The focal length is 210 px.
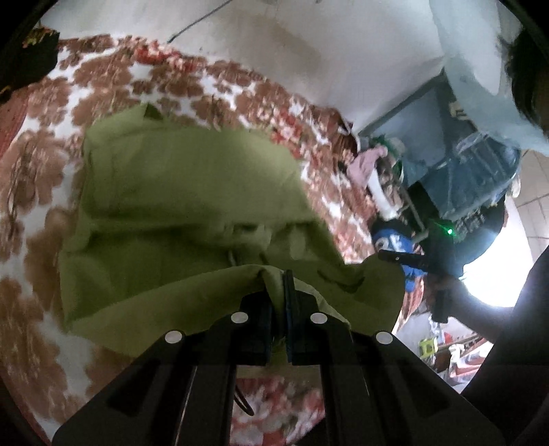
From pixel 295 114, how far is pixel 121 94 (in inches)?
31.16

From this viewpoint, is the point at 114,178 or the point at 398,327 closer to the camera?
the point at 114,178

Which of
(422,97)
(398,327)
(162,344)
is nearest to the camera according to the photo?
(162,344)

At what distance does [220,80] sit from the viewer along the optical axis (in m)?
0.658

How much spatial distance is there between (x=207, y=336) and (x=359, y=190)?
47.57 inches

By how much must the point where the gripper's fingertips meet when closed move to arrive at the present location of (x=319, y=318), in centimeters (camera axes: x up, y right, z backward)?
(-0.3, 1.7, 5.1)

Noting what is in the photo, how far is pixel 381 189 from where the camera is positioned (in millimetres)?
1239

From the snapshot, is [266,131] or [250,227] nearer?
[250,227]

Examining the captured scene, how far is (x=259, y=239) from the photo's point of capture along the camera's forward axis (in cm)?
42.9

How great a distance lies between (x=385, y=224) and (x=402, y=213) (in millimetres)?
421

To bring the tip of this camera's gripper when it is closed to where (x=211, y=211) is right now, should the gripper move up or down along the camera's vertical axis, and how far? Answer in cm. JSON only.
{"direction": "up", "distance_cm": 6.0}

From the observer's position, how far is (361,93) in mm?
1037

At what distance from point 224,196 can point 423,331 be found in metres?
3.799

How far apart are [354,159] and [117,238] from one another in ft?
4.177

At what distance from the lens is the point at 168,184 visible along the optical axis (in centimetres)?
30.6

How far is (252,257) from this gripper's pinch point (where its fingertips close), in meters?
0.304

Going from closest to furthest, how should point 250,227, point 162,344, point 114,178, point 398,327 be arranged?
point 162,344
point 114,178
point 250,227
point 398,327

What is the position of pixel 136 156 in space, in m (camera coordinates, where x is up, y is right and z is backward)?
(0.116, -0.236, -0.277)

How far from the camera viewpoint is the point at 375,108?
1190 mm

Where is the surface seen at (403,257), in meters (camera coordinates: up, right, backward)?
(-0.057, 0.232, -0.336)

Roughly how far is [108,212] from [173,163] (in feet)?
0.466

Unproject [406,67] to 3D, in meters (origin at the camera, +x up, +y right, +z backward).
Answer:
(0.992, 0.803, -0.837)

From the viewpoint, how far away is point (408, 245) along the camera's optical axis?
0.901 meters

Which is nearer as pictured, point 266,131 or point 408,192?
point 266,131

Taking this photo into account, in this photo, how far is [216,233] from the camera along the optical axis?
34.0 cm

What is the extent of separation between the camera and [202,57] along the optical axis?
606 mm

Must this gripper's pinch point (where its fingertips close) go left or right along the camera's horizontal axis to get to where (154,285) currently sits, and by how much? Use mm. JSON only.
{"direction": "left", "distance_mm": 183}
